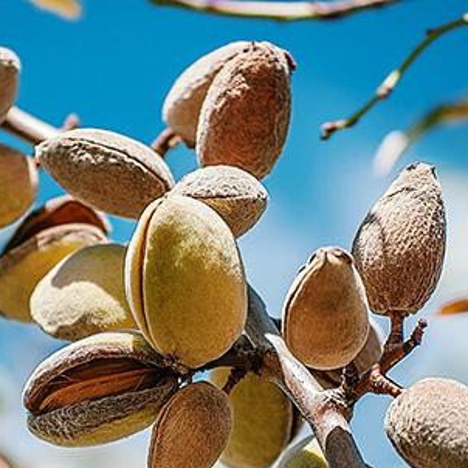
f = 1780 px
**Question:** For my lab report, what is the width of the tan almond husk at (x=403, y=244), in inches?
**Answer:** approx. 0.8 inches

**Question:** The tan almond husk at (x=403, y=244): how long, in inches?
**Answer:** approx. 1.4 inches

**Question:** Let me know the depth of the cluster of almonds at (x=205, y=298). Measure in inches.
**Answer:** approx. 15.9 inches

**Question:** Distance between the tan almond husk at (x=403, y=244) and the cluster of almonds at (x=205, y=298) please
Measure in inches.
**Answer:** approx. 1.9 inches

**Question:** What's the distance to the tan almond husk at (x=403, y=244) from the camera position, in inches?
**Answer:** approx. 16.2 inches

